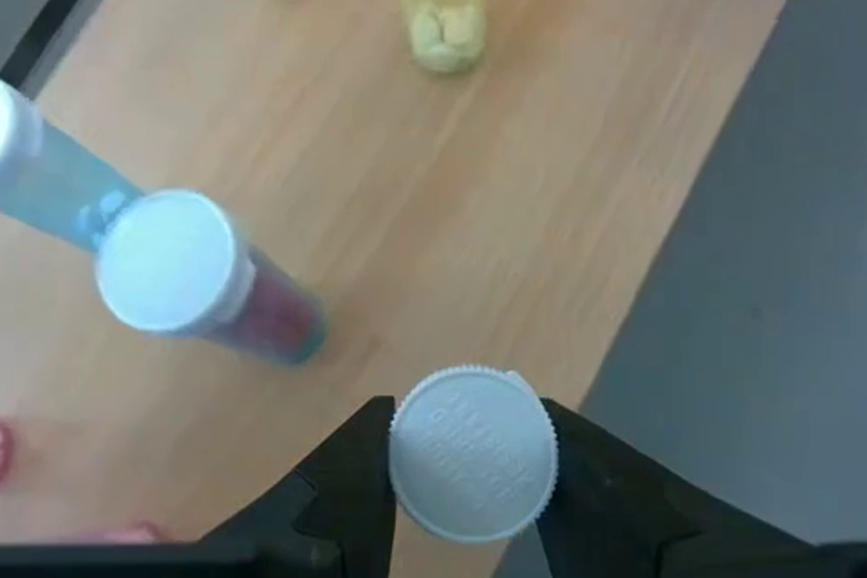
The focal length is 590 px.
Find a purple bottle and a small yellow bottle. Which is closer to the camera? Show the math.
Purple bottle: at (197, 282), depth ≈ 10.1 cm
Small yellow bottle: at (441, 33), depth ≈ 16.1 cm
Depths: 10.1 < 16.1
Closer: purple bottle
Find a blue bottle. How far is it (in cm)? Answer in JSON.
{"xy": [17, 158], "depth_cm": 11.6}
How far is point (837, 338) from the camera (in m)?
0.183
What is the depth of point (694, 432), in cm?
18.3
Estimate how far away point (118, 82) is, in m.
0.185
